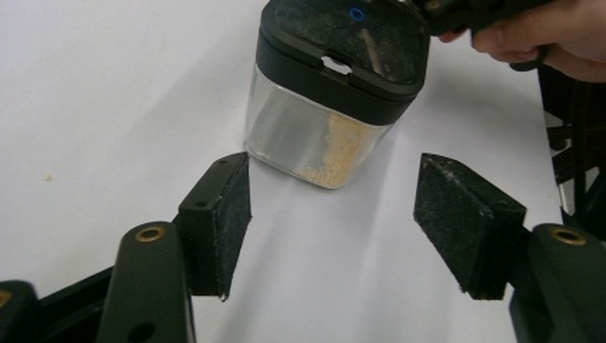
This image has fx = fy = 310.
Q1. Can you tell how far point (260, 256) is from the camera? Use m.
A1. 0.163 m

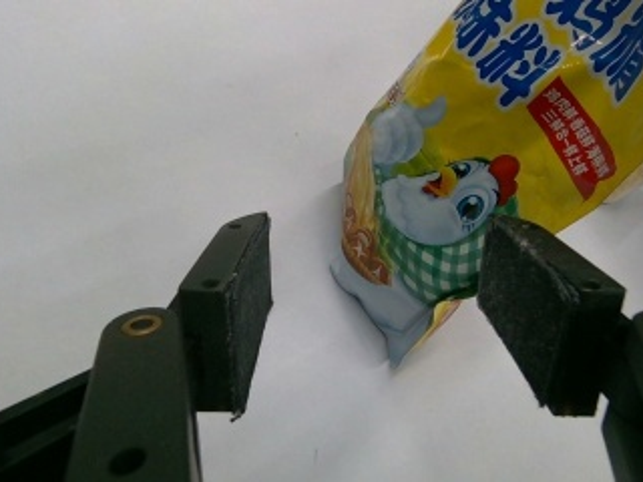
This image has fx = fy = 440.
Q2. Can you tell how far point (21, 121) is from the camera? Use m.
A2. 0.203 m

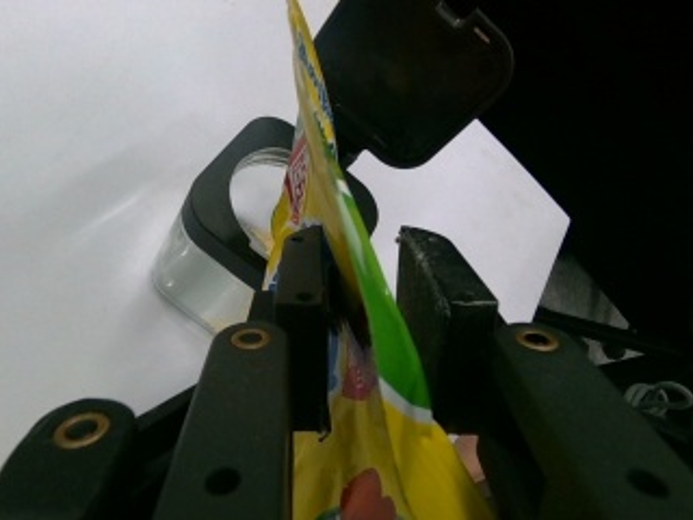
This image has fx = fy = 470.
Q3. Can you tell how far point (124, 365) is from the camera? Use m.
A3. 0.214 m

